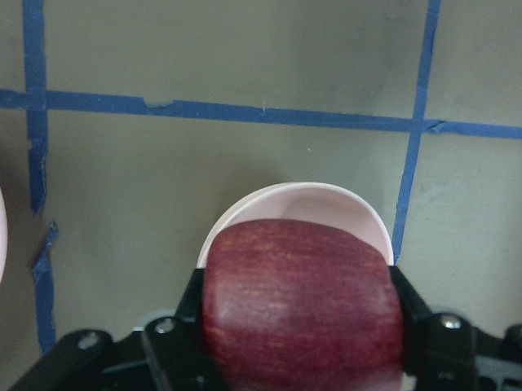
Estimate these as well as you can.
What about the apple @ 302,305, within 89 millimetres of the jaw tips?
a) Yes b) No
a) Yes

